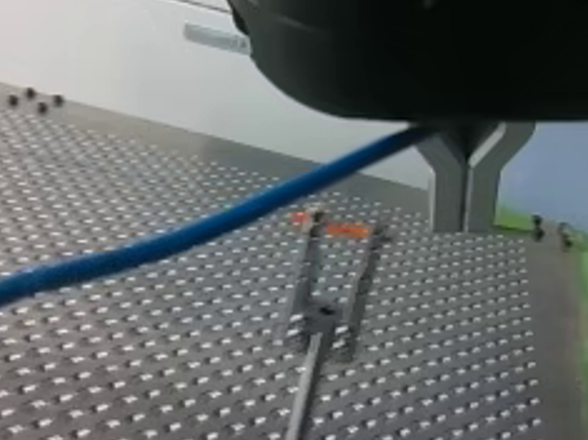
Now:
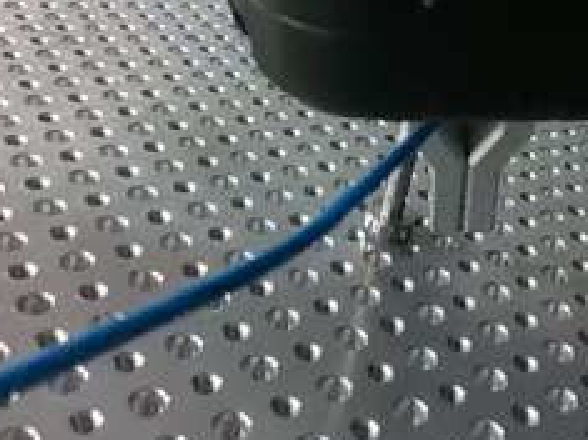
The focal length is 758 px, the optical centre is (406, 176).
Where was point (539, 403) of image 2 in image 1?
out of view
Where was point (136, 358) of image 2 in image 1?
out of view
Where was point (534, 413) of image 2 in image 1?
out of view
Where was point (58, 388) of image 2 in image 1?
out of view
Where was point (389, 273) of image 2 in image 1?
out of view
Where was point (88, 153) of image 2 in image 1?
out of view
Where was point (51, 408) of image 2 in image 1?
out of view
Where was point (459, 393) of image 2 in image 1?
out of view
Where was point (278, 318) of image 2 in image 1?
out of view
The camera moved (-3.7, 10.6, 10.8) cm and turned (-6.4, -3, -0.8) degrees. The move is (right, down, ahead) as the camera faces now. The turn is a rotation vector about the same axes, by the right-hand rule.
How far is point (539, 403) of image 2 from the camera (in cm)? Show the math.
Match in image 1: out of view, so can't triangulate
Depth ≈ 20.5 cm
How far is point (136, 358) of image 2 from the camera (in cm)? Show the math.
Match in image 1: out of view, so can't triangulate
Depth ≈ 18.8 cm
